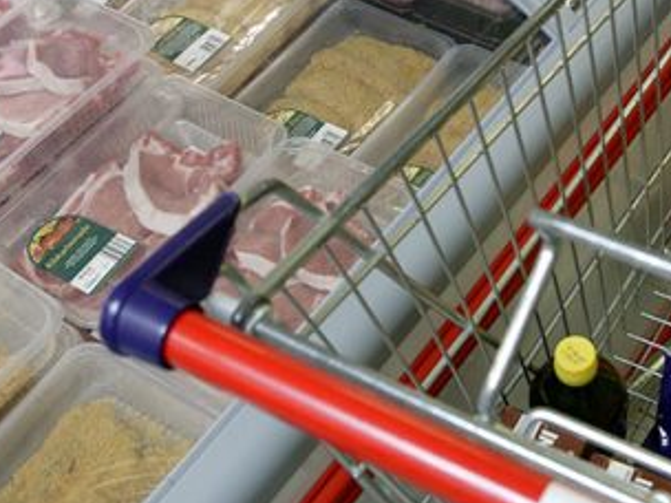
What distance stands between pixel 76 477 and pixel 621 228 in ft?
2.49

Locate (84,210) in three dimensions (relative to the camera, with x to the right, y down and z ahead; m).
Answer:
(-0.36, -0.06, 1.62)

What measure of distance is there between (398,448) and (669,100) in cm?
106

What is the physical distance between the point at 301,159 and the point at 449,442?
3.23 ft

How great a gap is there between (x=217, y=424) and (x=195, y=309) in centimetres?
41

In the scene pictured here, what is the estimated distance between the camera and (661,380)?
5.25 ft

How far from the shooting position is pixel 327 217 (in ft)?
2.95

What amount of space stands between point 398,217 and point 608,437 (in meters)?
0.48

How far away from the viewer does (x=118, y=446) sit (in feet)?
4.62

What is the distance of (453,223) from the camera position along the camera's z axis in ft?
4.25

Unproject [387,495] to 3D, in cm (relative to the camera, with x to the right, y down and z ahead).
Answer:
(5, 24, 114)

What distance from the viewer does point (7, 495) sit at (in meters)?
1.39

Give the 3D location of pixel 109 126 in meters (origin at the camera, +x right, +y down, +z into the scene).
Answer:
(-0.35, -0.19, 1.74)

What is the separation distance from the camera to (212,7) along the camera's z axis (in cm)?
188

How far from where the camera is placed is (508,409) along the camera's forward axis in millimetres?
1656

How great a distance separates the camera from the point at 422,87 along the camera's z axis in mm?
1766

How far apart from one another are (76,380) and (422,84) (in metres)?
0.70

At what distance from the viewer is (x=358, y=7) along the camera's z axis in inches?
74.6
